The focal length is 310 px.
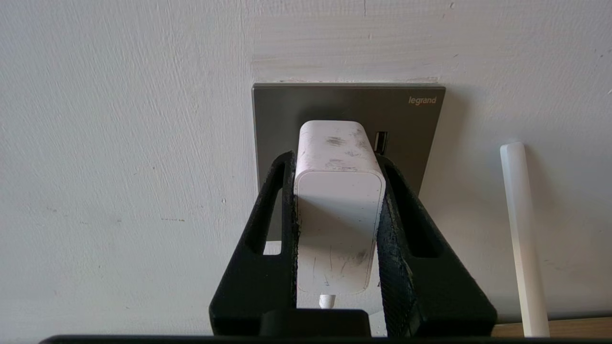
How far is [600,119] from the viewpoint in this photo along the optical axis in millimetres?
158

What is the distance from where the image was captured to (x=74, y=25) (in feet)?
0.404

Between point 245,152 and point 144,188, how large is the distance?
5.9 cm

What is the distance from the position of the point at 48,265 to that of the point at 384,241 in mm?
210

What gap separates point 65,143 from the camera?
150mm

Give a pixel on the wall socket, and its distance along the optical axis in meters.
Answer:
(411, 124), 0.146 meters

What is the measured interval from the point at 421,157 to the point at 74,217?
19.2 centimetres

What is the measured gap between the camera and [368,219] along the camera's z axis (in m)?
0.106

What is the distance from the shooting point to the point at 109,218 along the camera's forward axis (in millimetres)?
175

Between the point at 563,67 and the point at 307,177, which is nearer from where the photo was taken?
the point at 307,177

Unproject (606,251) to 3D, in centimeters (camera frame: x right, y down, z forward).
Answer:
(20.6, 5.1, 21.0)

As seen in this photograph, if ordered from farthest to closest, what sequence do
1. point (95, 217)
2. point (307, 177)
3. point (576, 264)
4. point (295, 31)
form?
point (576, 264)
point (95, 217)
point (295, 31)
point (307, 177)

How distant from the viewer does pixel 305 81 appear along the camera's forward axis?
0.457 feet

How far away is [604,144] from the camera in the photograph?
6.50 inches

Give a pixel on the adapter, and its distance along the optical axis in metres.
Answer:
(339, 209), 0.104 metres

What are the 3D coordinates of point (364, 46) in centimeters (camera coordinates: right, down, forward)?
(2.5, -5.6, 13.3)

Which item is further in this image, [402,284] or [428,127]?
[428,127]

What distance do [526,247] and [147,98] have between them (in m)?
0.194

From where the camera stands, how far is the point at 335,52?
0.438 ft
